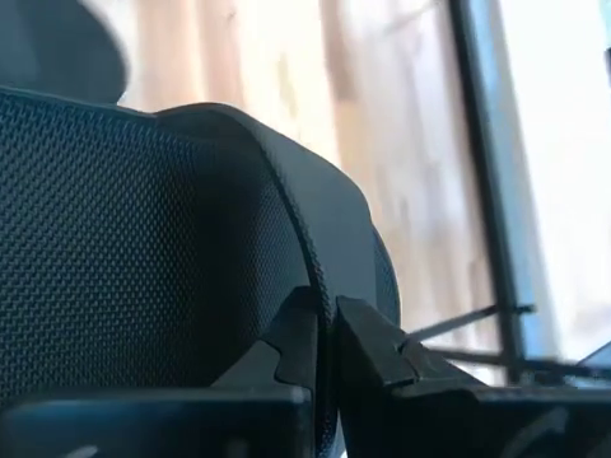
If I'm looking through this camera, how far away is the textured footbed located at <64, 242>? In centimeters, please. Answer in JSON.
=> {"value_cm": 9.8}
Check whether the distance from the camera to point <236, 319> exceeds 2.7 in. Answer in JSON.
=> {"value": true}
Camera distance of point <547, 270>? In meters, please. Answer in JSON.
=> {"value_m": 0.288}
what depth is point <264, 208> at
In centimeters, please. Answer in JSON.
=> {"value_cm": 13.4}
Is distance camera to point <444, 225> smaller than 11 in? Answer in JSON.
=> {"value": false}
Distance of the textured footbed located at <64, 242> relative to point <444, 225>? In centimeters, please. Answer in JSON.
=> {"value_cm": 43.7}
